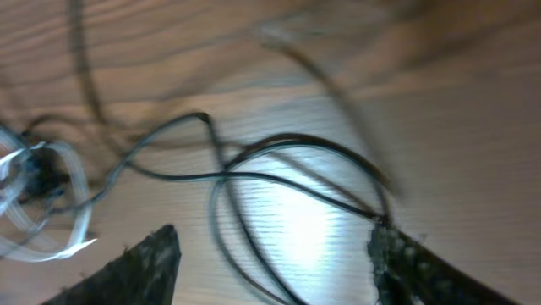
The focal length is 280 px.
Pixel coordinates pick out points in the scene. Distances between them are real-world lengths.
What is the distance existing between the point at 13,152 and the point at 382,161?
0.31 m

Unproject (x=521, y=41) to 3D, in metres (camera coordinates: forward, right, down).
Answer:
(0.130, 0.121, -0.053)

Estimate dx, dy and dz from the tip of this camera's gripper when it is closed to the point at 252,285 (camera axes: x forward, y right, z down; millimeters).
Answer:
(143, -13, 81)

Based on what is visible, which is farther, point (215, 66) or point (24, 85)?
point (24, 85)

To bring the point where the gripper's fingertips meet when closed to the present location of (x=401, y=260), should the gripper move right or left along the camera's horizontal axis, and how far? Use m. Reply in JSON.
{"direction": "right", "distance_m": 0.039}

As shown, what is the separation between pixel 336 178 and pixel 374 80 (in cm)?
6.5

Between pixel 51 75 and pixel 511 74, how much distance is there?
29.5 centimetres

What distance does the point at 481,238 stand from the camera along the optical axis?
0.562ft

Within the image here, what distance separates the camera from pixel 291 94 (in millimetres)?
167

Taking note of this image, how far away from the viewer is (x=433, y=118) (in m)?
0.15

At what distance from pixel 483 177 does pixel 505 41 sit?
73 millimetres

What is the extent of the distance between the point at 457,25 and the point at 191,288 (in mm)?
284

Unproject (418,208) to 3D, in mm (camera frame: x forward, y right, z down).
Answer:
(174, 96, 37)

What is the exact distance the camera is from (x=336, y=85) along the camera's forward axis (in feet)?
0.52

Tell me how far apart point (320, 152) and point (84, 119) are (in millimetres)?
184

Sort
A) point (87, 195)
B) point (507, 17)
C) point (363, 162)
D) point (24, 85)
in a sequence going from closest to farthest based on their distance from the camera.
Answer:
1. point (507, 17)
2. point (363, 162)
3. point (24, 85)
4. point (87, 195)

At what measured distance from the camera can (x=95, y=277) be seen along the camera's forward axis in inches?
2.46

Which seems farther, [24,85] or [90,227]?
[90,227]

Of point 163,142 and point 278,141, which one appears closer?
point 278,141

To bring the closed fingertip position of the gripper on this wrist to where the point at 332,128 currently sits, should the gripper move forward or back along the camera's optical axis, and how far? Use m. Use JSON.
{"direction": "forward", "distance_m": 0.074}

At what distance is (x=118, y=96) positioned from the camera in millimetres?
198

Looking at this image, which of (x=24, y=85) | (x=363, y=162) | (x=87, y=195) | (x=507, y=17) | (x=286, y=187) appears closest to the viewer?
(x=507, y=17)

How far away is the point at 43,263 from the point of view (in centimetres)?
30.7

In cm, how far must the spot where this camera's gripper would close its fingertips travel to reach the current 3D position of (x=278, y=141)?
9.5

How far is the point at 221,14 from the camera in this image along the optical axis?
0.523ft

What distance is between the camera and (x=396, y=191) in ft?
0.57

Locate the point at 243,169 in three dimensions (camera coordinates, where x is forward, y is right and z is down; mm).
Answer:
(195, -17, 13)
